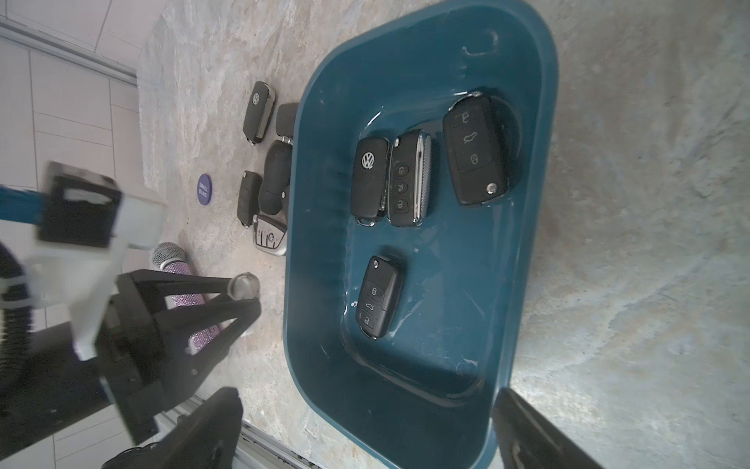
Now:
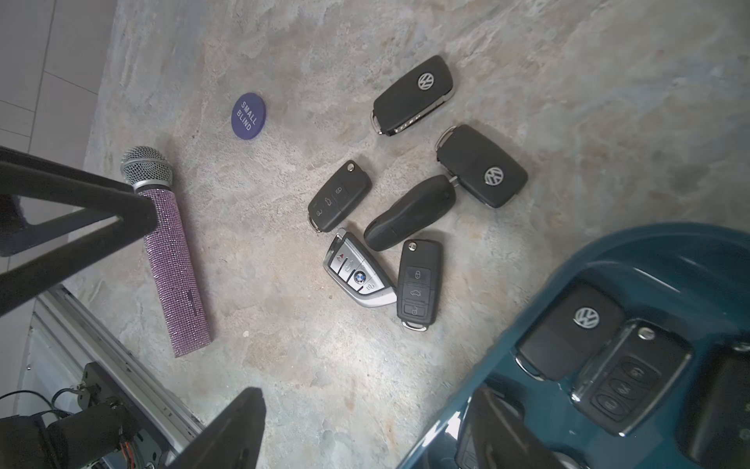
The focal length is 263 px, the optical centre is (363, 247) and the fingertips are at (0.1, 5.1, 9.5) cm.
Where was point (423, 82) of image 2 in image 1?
[255, 100]
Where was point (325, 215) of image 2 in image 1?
[243, 212]
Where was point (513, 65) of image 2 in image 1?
[295, 55]
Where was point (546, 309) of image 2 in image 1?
[353, 172]
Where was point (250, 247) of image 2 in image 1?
[227, 267]
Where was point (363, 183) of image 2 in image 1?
[253, 178]
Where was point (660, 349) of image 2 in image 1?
[406, 144]
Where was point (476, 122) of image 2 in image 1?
[292, 100]
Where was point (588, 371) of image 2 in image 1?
[386, 193]
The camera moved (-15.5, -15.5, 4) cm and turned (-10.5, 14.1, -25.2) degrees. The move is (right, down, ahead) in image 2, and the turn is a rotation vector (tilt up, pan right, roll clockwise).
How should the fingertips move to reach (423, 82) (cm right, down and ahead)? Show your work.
Same point in image 1: (255, 100)
Lens distortion: small
With the camera's turn undone = (255, 100) rotated by (10.5, -14.1, 25.2) degrees = (258, -55)
Parallax in x = 258 - 423 = -165 px
Pixels from centre = 258 - 363 = -105 px
Depth = (focal length * move right - pixels from centre * move ahead) / parallax = (263 * (-15.5) - (-105) * 4) / (-165) = (-4076.5 - (-420)) / (-165) = -3656.5 / (-165) = 22.2 cm
Right of the camera ≈ 5.1 cm
Down from the camera ≈ -13.1 cm
Offset = (right, down, depth) - fingertips = (5.1, -13.1, 22.2) - (0.1, 5.1, 9.5) = (5.0, -18.2, 12.7) cm
Is that point where the fingertips would close? no
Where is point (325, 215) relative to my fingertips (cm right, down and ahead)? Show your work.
Same point in image 1: (243, 212)
Lens distortion: small
With the camera's turn undone = (243, 212) rotated by (10.5, -14.1, 25.2) degrees = (190, 77)
Parallax in y = 77 - 215 = -138 px
Pixels from centre = 77 - 247 = -170 px
Depth = (focal length * move down - pixels from centre * move ahead) / parallax = (263 * (-15.5) - (-170) * 4) / (-138) = (-4076.5 - (-680)) / (-138) = -3396.5 / (-138) = 24.6 cm
Right of the camera ≈ -3.6 cm
Down from the camera ≈ -2.8 cm
Offset = (right, down, depth) - fingertips = (-3.6, -2.8, 24.6) - (0.1, 5.1, 9.5) = (-3.7, -7.9, 15.1) cm
Is that point where the fingertips would close? no
